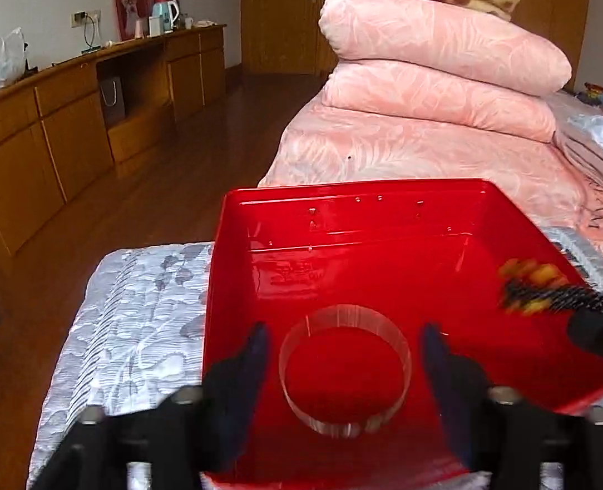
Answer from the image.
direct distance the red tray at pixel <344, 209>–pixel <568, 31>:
3.6 metres
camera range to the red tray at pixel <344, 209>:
0.3 metres
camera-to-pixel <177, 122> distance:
2.0 metres
